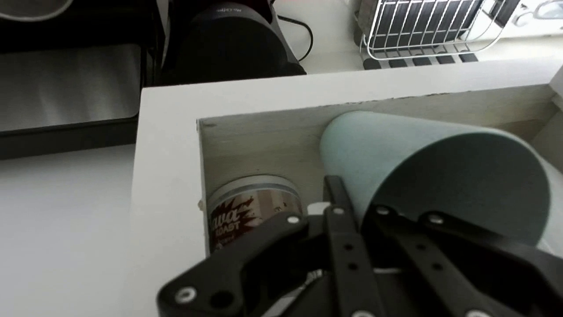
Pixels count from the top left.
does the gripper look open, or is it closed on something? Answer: closed on something
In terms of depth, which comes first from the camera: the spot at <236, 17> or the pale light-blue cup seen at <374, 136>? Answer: the pale light-blue cup seen at <374, 136>
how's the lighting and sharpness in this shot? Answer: it's fairly bright but washed out, and the image is a bit soft and low-res.
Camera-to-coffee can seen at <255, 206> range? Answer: about 11 in
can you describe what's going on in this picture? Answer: a black gripper is holding a pale light-blue cup over an open white drawer or box. there's a can with a brown and cream label inside it. around it are a white surface, some dark objects and a metal wire rack.
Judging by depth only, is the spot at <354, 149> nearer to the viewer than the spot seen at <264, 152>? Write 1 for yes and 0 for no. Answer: 1
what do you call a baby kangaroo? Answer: a baby kangaroo is called a joey.
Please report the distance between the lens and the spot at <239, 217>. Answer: about 10 in
